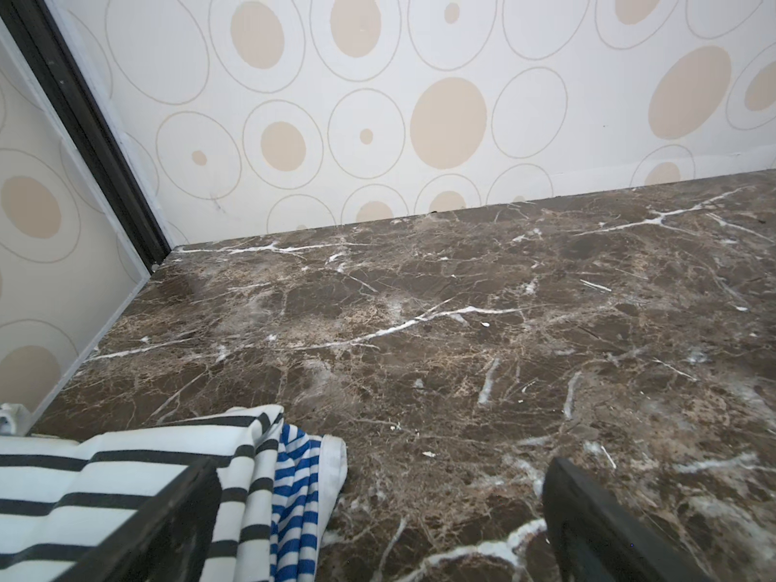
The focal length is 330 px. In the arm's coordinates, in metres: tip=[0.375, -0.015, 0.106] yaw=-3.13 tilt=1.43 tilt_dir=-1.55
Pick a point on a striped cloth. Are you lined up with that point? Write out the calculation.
Striped cloth: at (20, 500)
Where the gripper would land if lowered straight down: below the picture
Gap right in the picture: about -0.172 m
Gap up in the picture: about 0.022 m
Picture right, in the arm's axes = (cos(yaw), sin(yaw)) = (cos(-3.13), sin(-3.13)) = (-1.000, -0.012)
Picture up, in the arm's axes = (-sin(yaw), cos(yaw)) = (0.012, -1.000)
Move = gap right * picture right + gap up * picture up = -0.172 * (-1.000, -0.012) + 0.022 * (0.012, -1.000) = (0.172, -0.020) m
New position = tip + move = (0.375, -0.015) + (0.172, -0.020) = (0.547, -0.035) m
Length of the move = sqrt(0.172^2 + (-0.020)^2) = 0.173 m
Lined up (within 0.02 m)? 0.173 >= 0.02, so no
